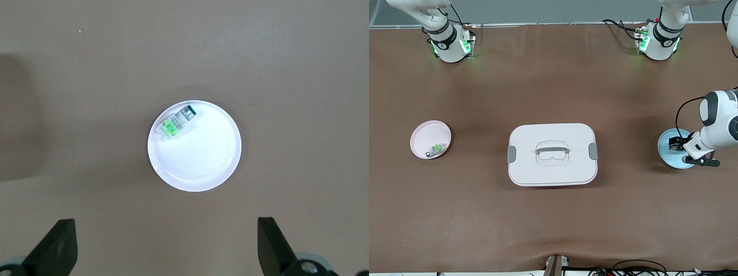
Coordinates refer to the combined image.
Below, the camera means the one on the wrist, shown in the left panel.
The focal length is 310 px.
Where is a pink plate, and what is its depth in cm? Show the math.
Pixel: (206, 162)
Edge pixels: (147, 146), (242, 146)
Size in pixels = 242 - 147 = 95 px
True size ≈ 18.6 cm
Depth = focal length · true size / size in pixels = 310 · 18.6 / 95 = 60.7 cm
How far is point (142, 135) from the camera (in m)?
0.625
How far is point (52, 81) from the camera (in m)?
0.616
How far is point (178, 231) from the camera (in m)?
0.649
